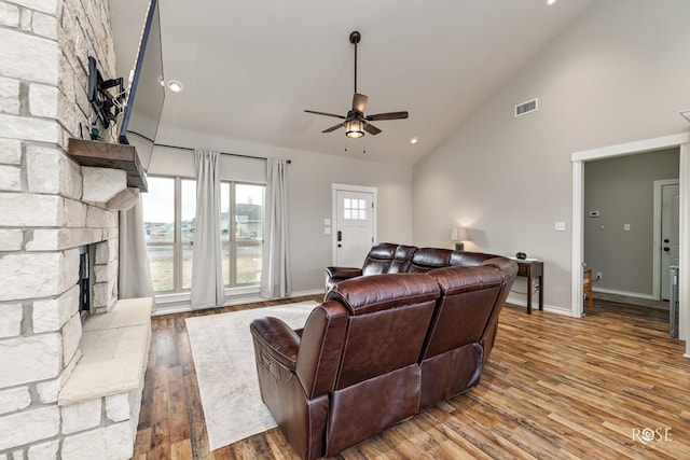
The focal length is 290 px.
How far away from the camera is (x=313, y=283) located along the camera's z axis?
541cm

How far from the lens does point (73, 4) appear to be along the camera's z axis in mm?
1659

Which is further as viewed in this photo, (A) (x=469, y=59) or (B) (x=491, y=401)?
(A) (x=469, y=59)

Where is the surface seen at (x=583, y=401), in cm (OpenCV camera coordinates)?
(169, 121, 208)

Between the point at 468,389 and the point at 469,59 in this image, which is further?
the point at 469,59

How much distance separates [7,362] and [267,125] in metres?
3.97

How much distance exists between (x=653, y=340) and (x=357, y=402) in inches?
145

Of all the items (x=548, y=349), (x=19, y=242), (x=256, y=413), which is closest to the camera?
(x=19, y=242)

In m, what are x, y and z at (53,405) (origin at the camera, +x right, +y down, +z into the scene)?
(-1.37, 0.82, 1.38)

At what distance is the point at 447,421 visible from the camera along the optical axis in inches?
73.6

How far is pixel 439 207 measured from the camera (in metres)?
6.11

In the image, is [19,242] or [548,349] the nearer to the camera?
[19,242]

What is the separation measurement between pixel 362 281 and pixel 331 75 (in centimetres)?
345

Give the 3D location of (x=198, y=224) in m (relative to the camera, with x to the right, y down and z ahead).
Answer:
(-2.15, -0.08, 4.32)

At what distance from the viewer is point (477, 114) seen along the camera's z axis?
532cm

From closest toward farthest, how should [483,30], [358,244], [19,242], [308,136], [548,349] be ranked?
[19,242] → [548,349] → [483,30] → [308,136] → [358,244]

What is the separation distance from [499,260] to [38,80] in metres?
2.93

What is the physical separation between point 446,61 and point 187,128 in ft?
12.7

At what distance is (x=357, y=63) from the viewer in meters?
3.82

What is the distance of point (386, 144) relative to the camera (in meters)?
5.74

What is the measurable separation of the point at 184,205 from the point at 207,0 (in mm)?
2687

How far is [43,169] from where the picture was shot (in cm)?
137

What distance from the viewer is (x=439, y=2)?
334 centimetres
